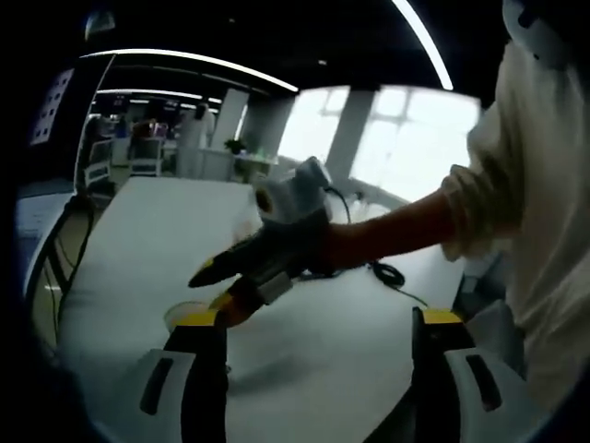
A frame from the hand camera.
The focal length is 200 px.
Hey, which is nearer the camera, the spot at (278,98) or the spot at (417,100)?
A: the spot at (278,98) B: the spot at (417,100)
B
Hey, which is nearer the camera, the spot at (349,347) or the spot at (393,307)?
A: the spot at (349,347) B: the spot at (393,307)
A
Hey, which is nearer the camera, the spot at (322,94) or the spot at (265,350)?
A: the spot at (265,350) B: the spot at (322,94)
A
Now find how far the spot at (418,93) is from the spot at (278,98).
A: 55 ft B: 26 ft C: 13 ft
C
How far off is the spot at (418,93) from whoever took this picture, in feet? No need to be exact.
7 ft
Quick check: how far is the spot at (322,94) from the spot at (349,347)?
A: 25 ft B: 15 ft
B
